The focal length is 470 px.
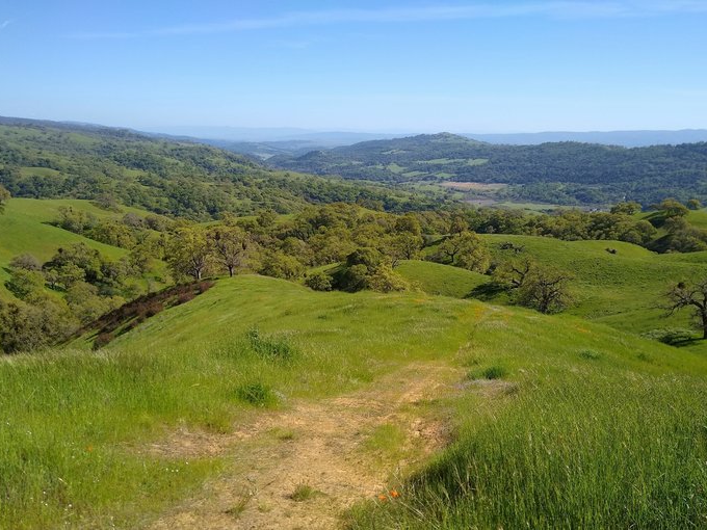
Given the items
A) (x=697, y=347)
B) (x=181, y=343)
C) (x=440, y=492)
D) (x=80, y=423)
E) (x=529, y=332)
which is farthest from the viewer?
(x=697, y=347)

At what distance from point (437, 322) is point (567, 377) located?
12802 millimetres

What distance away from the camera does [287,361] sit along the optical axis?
14.1 meters

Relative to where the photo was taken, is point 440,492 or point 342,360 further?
point 342,360

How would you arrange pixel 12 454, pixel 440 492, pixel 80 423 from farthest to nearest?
1. pixel 80 423
2. pixel 12 454
3. pixel 440 492

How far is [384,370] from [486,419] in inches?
338

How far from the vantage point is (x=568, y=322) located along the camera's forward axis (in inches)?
1114

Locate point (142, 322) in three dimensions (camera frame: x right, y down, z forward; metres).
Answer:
(-20.36, 5.64, 46.33)

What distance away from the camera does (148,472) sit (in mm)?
6728

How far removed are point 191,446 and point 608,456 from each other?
6444mm

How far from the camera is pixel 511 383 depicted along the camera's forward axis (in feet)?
40.0

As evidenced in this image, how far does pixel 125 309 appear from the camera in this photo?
54.3 meters

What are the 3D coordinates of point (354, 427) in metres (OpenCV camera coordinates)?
(0.02, 3.57, 10.23)

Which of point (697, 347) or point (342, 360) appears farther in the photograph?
point (697, 347)

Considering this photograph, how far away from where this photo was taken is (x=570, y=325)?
2733 cm

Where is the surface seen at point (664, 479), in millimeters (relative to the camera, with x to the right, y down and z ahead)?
(2620, 1810, 3810)

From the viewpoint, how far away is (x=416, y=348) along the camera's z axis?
62.3 feet

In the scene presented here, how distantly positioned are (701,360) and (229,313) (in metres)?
33.3

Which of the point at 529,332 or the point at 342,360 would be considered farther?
the point at 529,332

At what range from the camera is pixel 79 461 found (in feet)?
20.9

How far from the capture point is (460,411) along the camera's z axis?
10232 mm

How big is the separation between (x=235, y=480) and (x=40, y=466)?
251cm

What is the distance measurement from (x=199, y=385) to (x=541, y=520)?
811 cm
